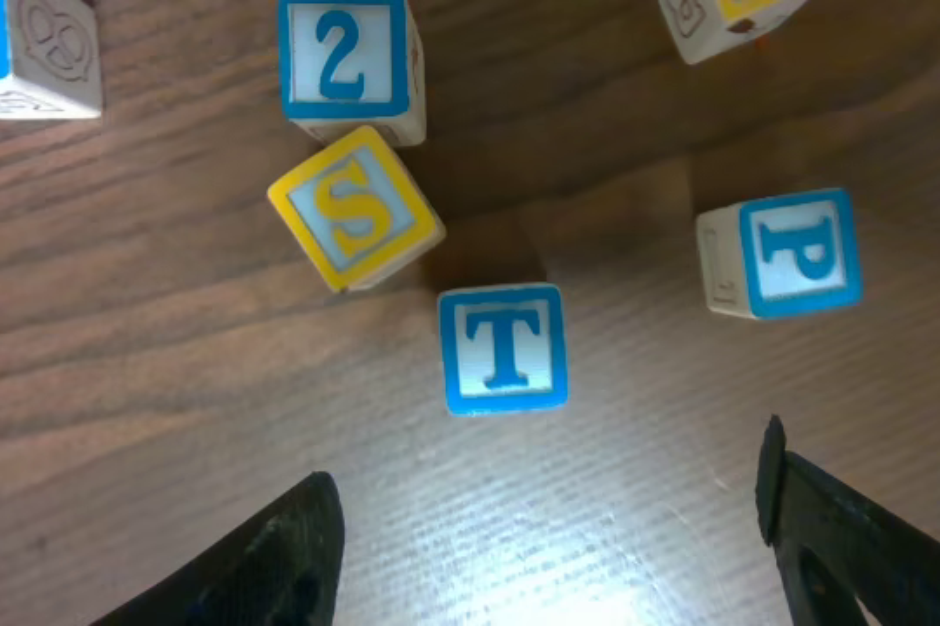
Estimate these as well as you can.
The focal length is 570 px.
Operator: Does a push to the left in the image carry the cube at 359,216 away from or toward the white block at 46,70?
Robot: Toward
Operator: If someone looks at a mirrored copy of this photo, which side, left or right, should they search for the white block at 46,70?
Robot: Right
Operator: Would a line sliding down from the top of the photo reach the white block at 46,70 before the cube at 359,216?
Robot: Yes
